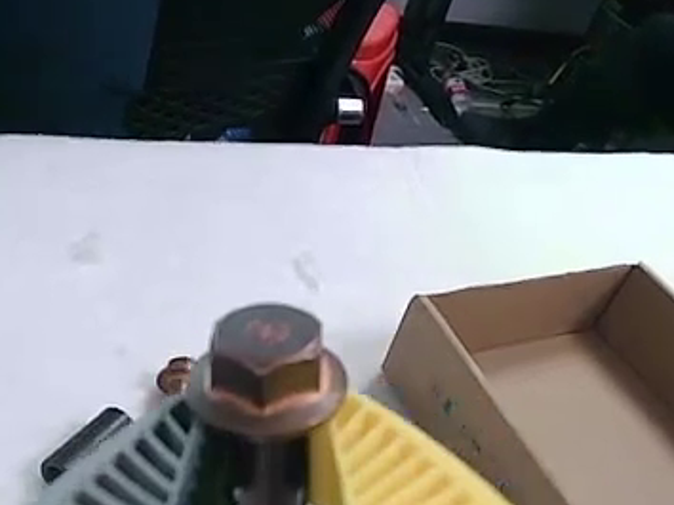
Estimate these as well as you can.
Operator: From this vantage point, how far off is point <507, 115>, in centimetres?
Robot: 241.3 centimetres or so.
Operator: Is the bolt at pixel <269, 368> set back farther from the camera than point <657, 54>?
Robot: no
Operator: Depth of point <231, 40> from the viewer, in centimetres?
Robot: 72.3 centimetres, roughly.
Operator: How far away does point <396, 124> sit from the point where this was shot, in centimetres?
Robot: It's roughly 223.4 centimetres from the lens.
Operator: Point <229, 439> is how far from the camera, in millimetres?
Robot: Around 115 millimetres.
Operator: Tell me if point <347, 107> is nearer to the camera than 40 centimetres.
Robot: no
